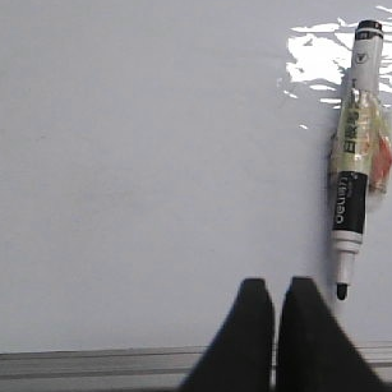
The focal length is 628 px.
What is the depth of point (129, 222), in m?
0.306
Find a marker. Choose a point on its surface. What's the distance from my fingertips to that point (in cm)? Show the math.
Where the fingertips would meet: at (274, 323), depth ≈ 11.6 cm
Marker: at (353, 163), depth ≈ 29.7 cm
Forward = object depth − fingertip depth = 29.7 − 11.6 = 18.1 cm
Right of the fingertips ≈ 3.6 cm
Down from the fingertips ≈ -2.4 cm
Straight-line distance = √(forward² + right² + down²) = √(18.1² + 3.6² + (-2.4)²) = 18.6 cm
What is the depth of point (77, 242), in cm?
30.1
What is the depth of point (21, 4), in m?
0.344
